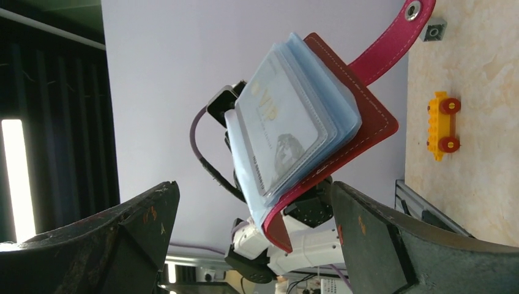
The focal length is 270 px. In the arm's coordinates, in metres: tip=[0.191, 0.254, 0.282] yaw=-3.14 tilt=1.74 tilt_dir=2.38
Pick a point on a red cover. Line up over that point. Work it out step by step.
Red cover: pixel (373, 113)
Spot straight below the gripper: (277, 187)
Error right in the image ≈ -0.001 m
Error up in the image ≈ -0.041 m (measured in the arm's xy plane; from this camera angle, the point appears above the landing spot)
Image right, in the arm's axes = (cos(yaw), sin(yaw)) = (cos(-3.14), sin(-3.14)) = (-1.000, -0.002)
Image up, in the arm's axes = (-sin(yaw), cos(yaw)) = (0.002, -1.000)
Move = error right × image right + error up × image up = -0.001 × (-1.000, -0.002) + (-0.041) × (0.002, -1.000) = (0.001, 0.041) m
New position = tip + move = (0.191, 0.254) + (0.001, 0.041) = (0.192, 0.295) m
Length of the move = √(0.001² + 0.041²) = 0.041 m
Lined up already (within 0.02 m)? 0.041 ≥ 0.02, so no
